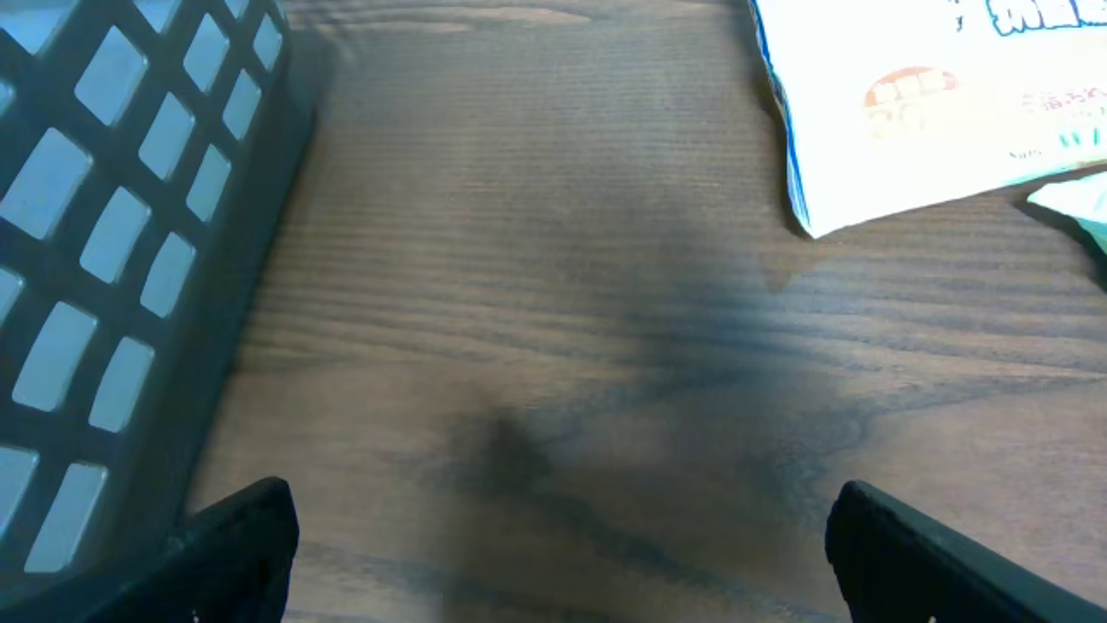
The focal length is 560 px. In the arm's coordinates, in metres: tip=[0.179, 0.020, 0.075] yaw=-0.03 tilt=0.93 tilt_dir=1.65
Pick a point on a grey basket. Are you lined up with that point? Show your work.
Grey basket: at (156, 113)
Going straight down, the gripper lands at: (591, 549)
Error right in the picture ≈ -0.118 m
Error up in the picture ≈ 0.109 m
Picture right, in the arm's axes = (cos(yaw), sin(yaw)) = (cos(-0.03), sin(-0.03)) = (1.000, -0.030)
Picture up, in the arm's axes = (-sin(yaw), cos(yaw)) = (0.030, 1.000)
Move = error right * picture right + error up * picture up = -0.118 * (1.000, -0.030) + 0.109 * (0.030, 1.000) = (-0.115, 0.113) m
Target = tip + move = (0.179, 0.020) + (-0.115, 0.113) = (0.064, 0.133) m
Distance to move = sqrt((-0.115)^2 + 0.113^2) = 0.161 m
Lined up (within 0.02 m)? 0.161 >= 0.02, so no
